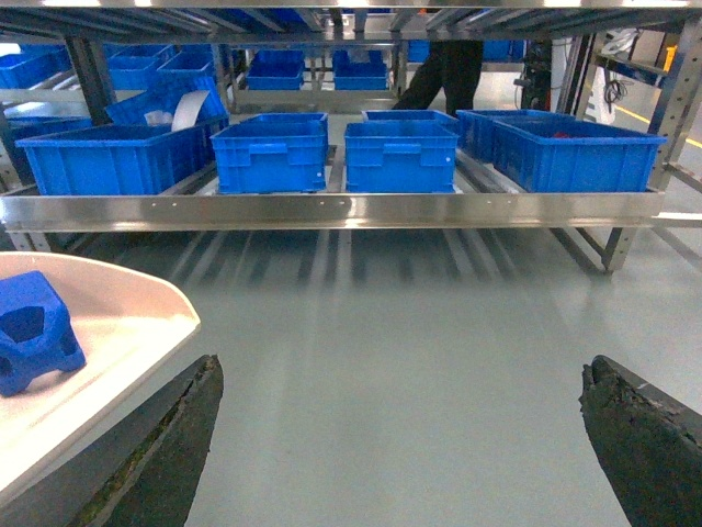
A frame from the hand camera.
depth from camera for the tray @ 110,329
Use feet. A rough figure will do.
1

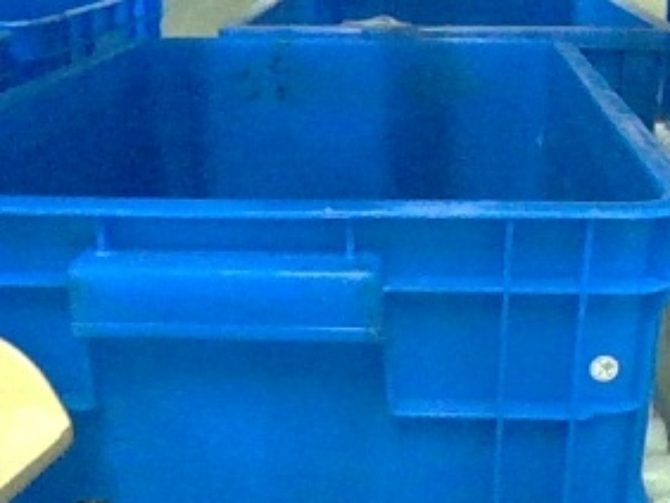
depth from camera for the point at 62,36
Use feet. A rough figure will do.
3

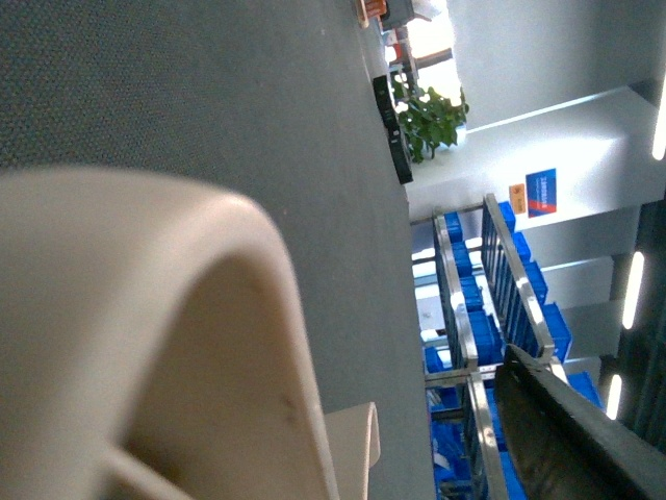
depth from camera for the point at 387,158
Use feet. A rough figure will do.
3

